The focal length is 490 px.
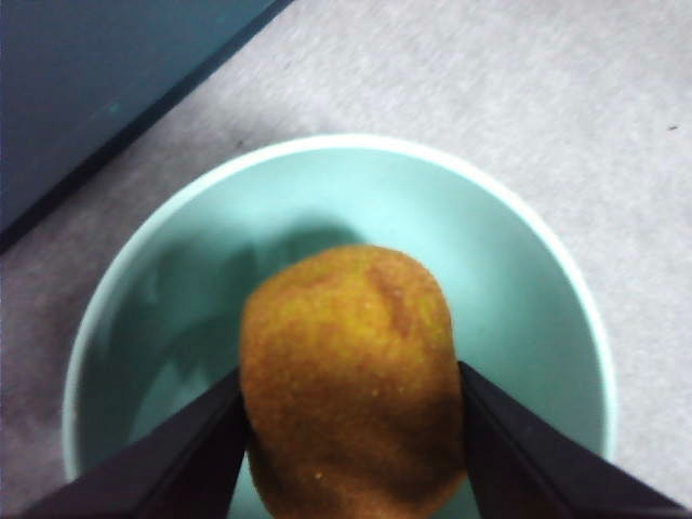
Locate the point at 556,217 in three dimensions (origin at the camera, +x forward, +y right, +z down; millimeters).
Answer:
(191, 78, -16)

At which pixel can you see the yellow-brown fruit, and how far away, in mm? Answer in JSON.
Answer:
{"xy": [351, 378], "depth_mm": 102}

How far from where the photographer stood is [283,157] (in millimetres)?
124

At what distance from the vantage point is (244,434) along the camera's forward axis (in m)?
0.115

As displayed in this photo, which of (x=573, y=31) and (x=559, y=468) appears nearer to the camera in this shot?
(x=559, y=468)

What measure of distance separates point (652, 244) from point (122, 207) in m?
0.198

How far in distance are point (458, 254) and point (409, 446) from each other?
0.214ft

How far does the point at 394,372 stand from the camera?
0.340ft

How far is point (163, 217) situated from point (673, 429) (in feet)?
0.624

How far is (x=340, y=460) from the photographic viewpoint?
0.334 ft

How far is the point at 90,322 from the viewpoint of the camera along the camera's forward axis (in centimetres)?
10.4

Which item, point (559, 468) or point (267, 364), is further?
point (267, 364)

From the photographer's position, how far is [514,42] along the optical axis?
0.203m

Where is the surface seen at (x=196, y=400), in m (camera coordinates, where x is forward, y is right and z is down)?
(0.101, -0.033, 0.029)

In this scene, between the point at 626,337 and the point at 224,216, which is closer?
the point at 224,216

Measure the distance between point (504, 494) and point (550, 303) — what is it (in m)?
0.057

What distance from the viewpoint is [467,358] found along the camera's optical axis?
0.158 metres

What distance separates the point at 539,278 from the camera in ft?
0.432
